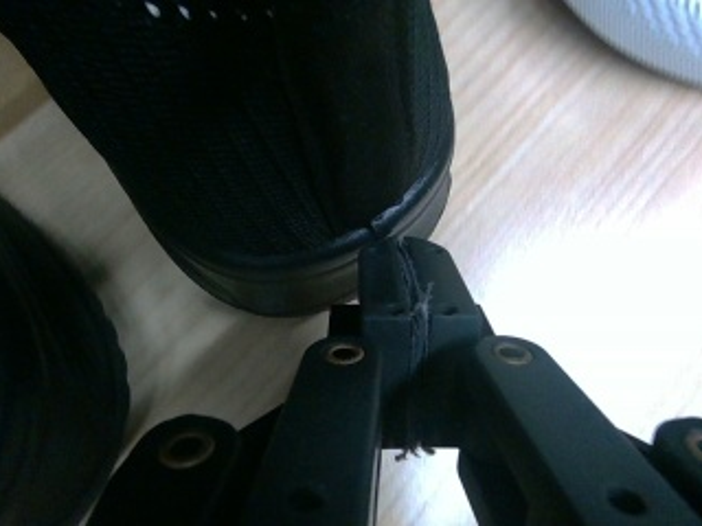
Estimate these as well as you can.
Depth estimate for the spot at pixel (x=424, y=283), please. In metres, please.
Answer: Estimated at 0.09 metres.
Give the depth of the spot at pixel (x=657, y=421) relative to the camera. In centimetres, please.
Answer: Depth: 14 centimetres.
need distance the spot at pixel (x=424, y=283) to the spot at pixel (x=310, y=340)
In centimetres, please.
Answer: I get 6 centimetres.
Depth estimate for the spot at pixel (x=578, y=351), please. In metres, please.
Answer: 0.14 metres, roughly.
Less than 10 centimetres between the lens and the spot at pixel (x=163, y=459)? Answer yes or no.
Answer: Yes
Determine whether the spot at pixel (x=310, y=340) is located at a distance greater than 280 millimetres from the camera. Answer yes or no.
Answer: No
